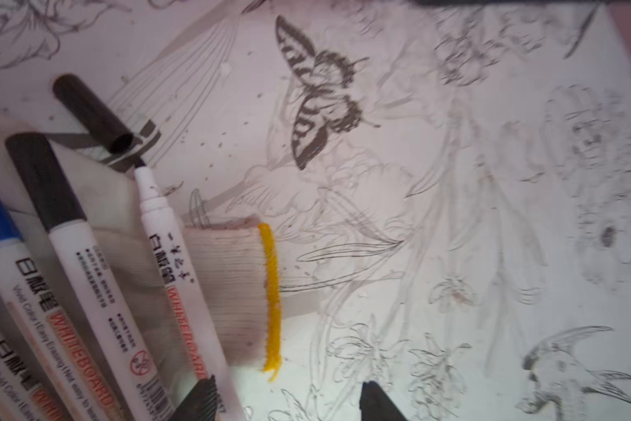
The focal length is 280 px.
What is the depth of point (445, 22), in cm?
21.5
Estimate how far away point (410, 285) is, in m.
0.176
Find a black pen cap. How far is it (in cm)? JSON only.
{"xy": [72, 93], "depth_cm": 12.2}
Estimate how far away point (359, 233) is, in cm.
17.0
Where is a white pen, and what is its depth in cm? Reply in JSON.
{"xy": [37, 164], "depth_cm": 10.3}
